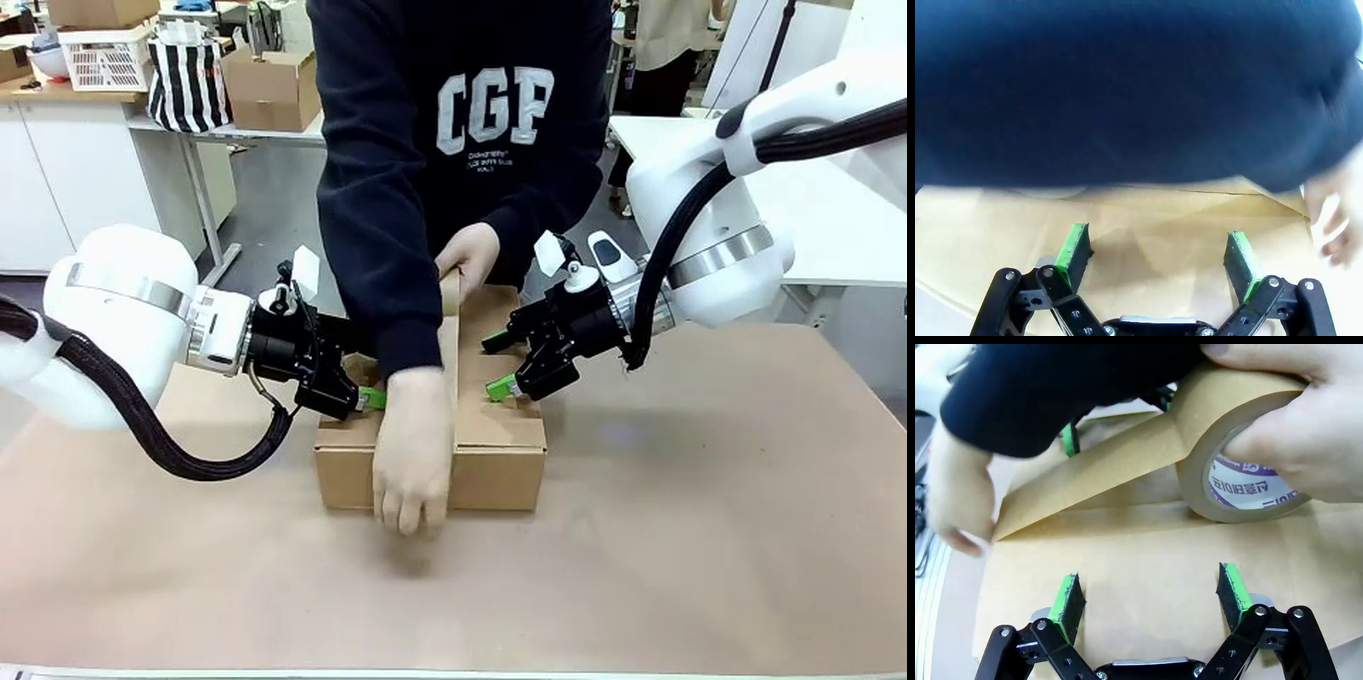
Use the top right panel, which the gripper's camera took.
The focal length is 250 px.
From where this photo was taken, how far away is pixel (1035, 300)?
approx. 9.5 cm

